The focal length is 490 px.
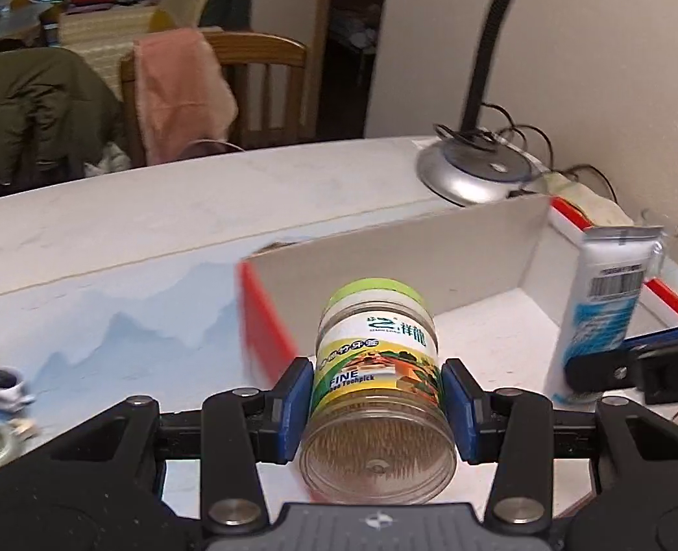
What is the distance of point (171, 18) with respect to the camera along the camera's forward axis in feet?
6.642

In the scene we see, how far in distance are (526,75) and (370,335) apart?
795mm

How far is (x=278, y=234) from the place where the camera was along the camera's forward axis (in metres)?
0.504

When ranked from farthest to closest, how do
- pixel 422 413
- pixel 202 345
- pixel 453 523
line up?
pixel 202 345 > pixel 422 413 > pixel 453 523

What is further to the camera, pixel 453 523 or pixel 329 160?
pixel 329 160

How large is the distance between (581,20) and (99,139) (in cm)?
106.5

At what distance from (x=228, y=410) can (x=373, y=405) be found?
0.040 meters

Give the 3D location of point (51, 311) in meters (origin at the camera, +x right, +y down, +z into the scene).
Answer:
(-0.261, 0.035, 0.385)

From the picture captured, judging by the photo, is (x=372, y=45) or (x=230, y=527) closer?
(x=230, y=527)

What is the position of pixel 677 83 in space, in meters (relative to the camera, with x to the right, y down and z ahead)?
(0.475, -0.270, 0.527)

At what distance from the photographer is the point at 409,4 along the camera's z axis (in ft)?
3.241

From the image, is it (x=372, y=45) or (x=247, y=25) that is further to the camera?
(x=372, y=45)

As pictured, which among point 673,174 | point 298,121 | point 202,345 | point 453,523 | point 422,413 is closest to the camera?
point 453,523

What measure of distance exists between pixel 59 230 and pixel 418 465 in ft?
1.600

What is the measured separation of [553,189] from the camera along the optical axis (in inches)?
25.14

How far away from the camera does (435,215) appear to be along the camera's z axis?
35.5cm

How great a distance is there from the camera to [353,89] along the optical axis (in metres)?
3.039

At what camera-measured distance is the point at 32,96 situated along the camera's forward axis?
96.5 centimetres

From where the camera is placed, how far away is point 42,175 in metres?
1.093

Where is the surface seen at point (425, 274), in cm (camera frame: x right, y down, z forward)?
(7.0, -0.1, 38.7)

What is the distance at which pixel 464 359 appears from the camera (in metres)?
0.393

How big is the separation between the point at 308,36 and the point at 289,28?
110 mm

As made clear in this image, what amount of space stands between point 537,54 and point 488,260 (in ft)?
1.747
